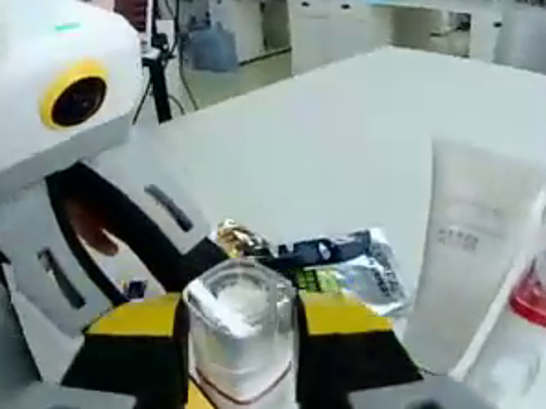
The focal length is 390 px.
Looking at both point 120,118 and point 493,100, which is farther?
point 493,100

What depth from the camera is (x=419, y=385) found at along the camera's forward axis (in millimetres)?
65

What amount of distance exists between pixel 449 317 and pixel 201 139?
0.517m

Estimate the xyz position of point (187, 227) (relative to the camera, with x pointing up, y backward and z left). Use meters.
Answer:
(-0.011, -0.168, 0.037)

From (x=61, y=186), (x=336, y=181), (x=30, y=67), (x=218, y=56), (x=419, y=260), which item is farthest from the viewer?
(x=218, y=56)

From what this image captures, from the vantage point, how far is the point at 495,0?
250.8 centimetres

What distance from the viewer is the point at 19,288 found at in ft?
0.383

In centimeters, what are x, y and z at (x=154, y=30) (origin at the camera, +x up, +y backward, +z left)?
(31.1, -62.6, 21.6)

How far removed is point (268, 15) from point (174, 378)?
3.844 meters

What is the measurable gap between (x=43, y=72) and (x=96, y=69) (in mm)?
19

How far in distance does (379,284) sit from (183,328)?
10.90 inches

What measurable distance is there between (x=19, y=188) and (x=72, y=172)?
3.0cm

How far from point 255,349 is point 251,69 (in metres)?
3.616

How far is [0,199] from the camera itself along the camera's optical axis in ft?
0.398

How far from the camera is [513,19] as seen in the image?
96.1 cm

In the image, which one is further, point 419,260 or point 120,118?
point 419,260

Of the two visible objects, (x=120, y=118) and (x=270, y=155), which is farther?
(x=270, y=155)

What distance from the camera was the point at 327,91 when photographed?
803 millimetres

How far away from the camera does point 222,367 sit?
11.6 cm

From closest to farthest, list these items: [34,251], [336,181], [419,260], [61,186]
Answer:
[34,251]
[61,186]
[419,260]
[336,181]

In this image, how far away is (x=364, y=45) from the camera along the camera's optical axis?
2.541 metres

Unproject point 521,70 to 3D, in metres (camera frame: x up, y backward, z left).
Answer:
(0.324, -0.863, -0.692)

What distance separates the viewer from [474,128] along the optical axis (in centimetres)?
59.8
